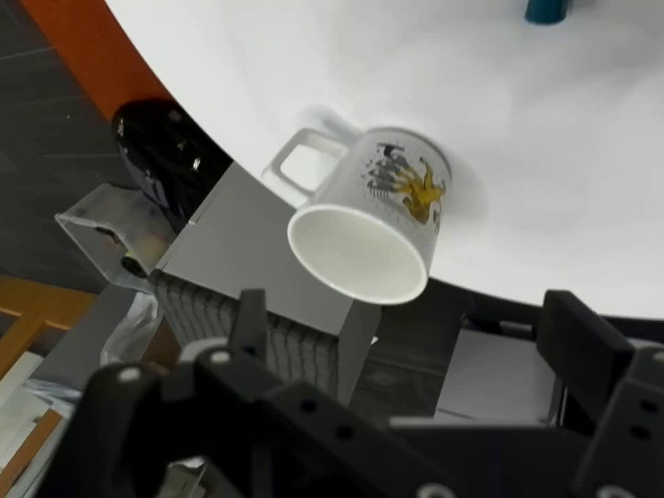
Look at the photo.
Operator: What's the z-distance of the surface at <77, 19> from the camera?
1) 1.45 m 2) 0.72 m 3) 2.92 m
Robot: 1
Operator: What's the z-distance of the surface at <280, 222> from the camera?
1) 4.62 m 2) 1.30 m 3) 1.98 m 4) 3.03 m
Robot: 2
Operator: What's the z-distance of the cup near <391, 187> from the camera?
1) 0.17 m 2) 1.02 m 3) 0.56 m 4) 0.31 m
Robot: 4
